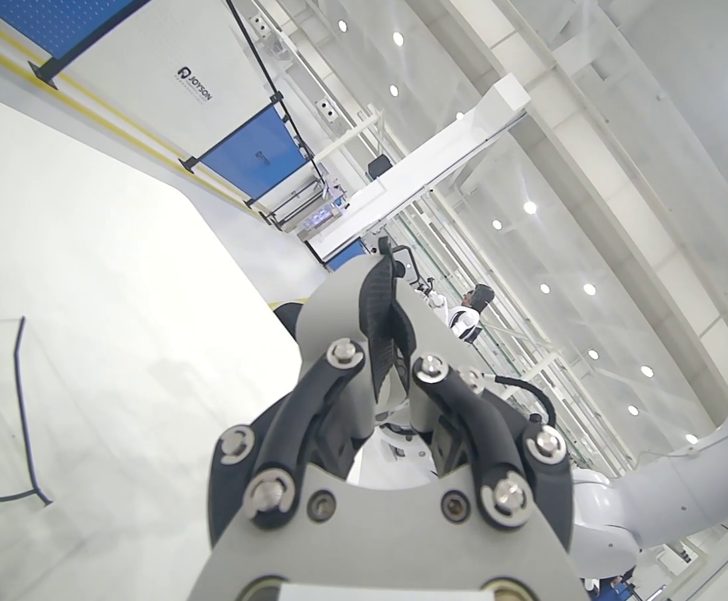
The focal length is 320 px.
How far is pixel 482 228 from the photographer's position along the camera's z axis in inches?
224.73

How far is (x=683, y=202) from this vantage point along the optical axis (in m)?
2.78

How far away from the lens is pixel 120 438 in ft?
0.72

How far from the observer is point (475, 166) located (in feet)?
16.20

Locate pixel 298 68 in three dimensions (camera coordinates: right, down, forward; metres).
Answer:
(-1.174, -4.097, 5.388)

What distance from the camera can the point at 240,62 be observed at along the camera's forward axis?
97.18 inches

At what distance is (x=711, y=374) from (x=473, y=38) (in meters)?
5.04

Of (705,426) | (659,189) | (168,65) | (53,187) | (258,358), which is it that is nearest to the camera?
(53,187)

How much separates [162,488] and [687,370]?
19.098ft

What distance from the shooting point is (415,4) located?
3.77 meters

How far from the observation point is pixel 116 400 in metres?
0.24

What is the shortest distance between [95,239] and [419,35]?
17.016 ft

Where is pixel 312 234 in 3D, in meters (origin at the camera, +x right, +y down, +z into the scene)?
(-0.905, -1.170, 5.634)

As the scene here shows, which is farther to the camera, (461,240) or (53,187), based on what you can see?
(461,240)

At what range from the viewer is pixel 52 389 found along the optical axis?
20.4 cm

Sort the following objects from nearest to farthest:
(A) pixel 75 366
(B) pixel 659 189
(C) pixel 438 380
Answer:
(C) pixel 438 380
(A) pixel 75 366
(B) pixel 659 189

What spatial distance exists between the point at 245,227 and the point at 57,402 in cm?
383.0

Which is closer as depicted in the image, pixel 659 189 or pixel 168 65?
pixel 168 65

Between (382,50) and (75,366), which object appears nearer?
(75,366)

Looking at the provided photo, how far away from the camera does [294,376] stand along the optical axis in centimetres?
52.2

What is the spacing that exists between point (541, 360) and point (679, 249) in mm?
3094

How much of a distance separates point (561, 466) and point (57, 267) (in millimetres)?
360

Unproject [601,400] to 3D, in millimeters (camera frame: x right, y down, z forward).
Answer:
(4253, 1824, 5367)
